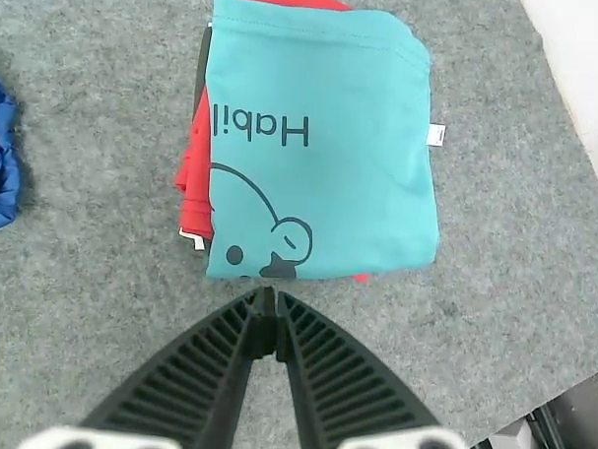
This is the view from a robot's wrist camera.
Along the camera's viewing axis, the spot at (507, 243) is 38.0 centimetres out.
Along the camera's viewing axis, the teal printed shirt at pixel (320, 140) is 27.6 centimetres out.
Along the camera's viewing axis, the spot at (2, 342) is 27.6 centimetres out.
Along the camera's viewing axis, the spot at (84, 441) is 7.2 centimetres out.
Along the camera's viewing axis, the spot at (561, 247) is 39.2 centimetres out.
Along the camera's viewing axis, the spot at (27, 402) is 27.4 centimetres out.
